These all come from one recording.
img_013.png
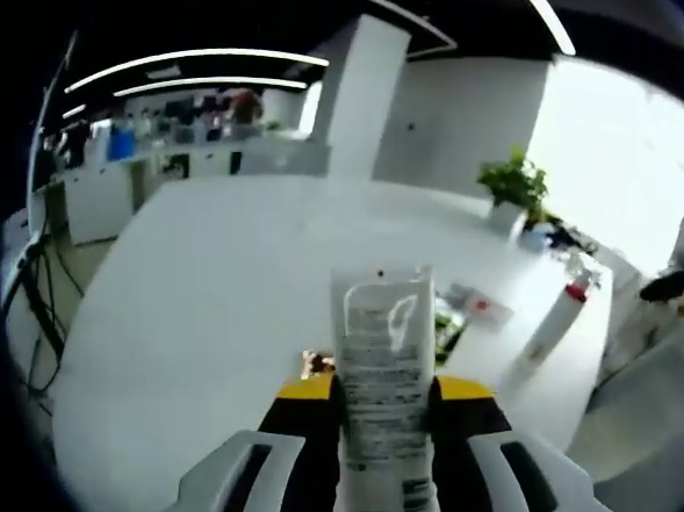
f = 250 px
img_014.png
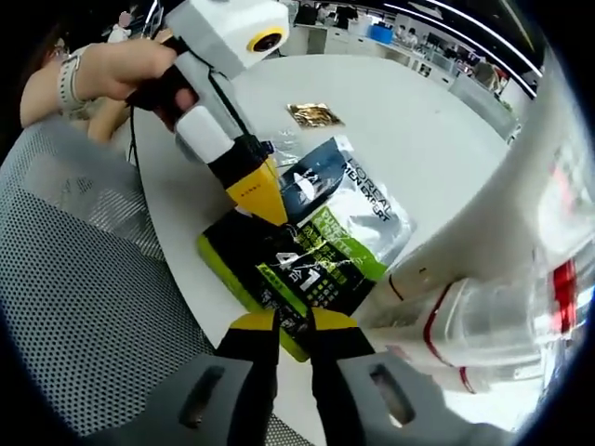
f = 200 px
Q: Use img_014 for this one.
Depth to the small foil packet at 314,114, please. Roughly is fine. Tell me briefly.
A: It's about 243 millimetres away.
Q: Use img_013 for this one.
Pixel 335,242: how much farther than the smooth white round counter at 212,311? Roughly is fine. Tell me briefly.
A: About 215 millimetres further away.
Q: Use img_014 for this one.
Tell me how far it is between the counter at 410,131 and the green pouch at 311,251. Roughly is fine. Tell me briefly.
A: My estimate is 267 millimetres.
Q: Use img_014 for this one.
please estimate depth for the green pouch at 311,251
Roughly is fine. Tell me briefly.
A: 139 millimetres, roughly.
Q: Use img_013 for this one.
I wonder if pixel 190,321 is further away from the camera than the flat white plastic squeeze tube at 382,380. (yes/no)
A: Yes.
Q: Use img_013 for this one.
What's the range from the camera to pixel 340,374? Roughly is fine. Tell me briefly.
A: 94 millimetres or so.
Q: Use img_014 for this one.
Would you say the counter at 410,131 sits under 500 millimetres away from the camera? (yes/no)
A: Yes.
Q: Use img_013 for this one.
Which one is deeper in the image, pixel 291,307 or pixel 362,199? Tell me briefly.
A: Pixel 362,199 is more distant.
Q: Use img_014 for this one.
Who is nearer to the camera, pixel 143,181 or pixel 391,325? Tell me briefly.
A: It's pixel 391,325.
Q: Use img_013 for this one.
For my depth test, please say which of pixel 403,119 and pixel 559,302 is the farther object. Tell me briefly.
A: The more distant is pixel 403,119.
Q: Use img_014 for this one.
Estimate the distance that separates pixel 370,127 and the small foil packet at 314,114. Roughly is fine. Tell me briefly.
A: Best guess: 81 millimetres.
